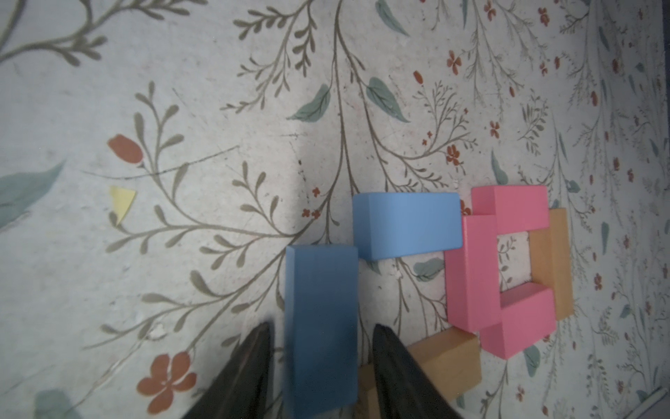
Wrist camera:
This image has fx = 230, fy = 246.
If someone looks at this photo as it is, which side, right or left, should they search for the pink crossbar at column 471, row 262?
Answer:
right
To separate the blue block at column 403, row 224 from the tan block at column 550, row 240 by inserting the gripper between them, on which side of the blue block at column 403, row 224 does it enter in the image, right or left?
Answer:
right
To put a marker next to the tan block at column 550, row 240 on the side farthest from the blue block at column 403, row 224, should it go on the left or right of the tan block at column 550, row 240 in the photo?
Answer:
right
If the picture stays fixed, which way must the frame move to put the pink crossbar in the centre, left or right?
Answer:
right
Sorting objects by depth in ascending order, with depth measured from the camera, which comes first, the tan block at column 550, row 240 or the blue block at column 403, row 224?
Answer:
the blue block
